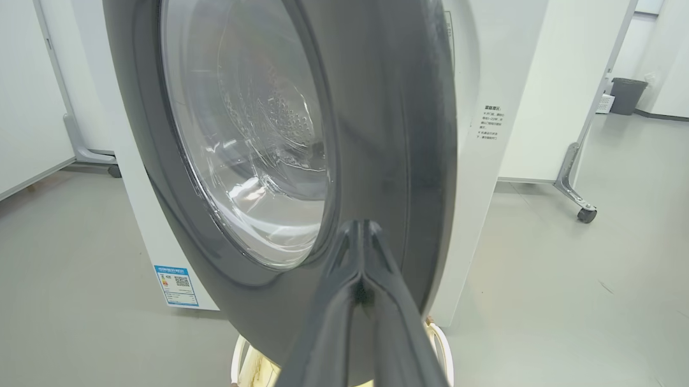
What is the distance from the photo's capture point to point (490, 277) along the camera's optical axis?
2.638 feet

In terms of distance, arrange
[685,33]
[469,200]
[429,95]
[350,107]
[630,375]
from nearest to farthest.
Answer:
[429,95] → [350,107] → [469,200] → [630,375] → [685,33]

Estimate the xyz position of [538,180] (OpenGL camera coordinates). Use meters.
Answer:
(0.749, 0.050, -1.180)

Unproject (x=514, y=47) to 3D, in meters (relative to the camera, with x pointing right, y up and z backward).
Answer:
(0.210, 0.180, -0.370)

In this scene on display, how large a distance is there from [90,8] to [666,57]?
393.8 centimetres

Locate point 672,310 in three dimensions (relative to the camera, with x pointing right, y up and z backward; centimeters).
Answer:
(80.3, -29.0, -71.3)

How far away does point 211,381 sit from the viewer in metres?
0.552

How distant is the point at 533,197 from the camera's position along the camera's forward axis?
1199 mm

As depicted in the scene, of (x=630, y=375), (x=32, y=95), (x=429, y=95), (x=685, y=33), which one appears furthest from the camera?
(x=685, y=33)

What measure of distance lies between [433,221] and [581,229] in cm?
116.5

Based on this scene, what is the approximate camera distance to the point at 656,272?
83.3 cm

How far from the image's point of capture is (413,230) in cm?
14.1

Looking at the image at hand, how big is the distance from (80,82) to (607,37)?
1770 millimetres

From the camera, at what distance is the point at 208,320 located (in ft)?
2.169

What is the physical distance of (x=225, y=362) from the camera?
582mm

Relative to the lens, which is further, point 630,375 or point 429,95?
point 630,375

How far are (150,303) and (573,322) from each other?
36.84 inches

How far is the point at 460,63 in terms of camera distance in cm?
39.4

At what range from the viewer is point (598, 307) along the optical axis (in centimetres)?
72.3

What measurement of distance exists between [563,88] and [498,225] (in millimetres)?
516

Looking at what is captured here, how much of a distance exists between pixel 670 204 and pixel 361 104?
169.9cm

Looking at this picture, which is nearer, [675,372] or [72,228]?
[675,372]

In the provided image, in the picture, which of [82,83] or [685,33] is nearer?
[82,83]
